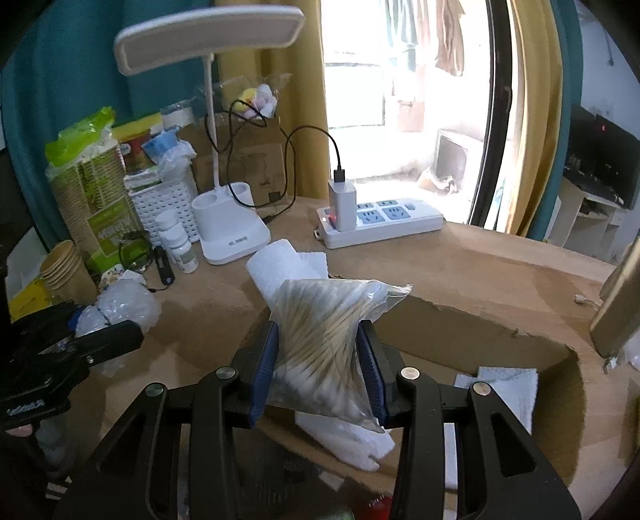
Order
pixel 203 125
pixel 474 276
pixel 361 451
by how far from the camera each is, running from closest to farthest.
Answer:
1. pixel 361 451
2. pixel 474 276
3. pixel 203 125

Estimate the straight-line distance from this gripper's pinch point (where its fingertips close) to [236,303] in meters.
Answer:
0.173

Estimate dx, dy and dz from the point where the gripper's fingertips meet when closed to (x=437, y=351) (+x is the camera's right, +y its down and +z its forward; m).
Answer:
(0.102, 0.040, 0.054)

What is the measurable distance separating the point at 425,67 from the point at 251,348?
172.6 cm

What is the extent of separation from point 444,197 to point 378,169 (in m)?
0.698

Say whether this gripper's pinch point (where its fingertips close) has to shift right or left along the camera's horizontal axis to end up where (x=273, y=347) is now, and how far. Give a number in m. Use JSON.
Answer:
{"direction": "left", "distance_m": 0.020}

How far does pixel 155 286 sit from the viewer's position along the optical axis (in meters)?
0.300

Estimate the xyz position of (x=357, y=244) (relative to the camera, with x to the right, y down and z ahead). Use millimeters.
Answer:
(57, -24, 340)

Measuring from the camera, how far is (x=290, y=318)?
12.1 cm

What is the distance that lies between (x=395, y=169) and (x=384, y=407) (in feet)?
8.206

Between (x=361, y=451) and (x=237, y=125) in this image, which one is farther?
(x=237, y=125)

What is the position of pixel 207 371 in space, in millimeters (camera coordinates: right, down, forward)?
(-106, 107, 208)

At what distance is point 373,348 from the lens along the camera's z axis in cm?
9.1

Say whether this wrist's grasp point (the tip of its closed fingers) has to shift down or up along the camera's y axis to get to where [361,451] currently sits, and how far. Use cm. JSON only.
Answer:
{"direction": "down", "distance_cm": 9.9}

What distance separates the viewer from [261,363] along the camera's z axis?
86 millimetres

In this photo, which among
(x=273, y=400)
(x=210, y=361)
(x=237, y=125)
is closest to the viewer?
(x=273, y=400)

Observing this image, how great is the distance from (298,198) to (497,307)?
1.239 ft

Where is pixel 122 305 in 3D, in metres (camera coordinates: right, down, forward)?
(-0.116, 0.026, 0.112)

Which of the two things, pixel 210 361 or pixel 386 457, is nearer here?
pixel 386 457

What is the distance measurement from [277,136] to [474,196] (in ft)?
3.653

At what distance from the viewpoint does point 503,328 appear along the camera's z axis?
0.139m

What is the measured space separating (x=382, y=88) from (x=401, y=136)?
0.498 m

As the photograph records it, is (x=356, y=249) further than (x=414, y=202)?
No

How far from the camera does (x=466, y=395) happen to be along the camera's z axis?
6.3 centimetres

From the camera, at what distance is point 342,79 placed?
1.649 metres

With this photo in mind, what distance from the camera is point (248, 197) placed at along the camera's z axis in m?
0.345

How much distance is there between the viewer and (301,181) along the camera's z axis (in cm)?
49.3
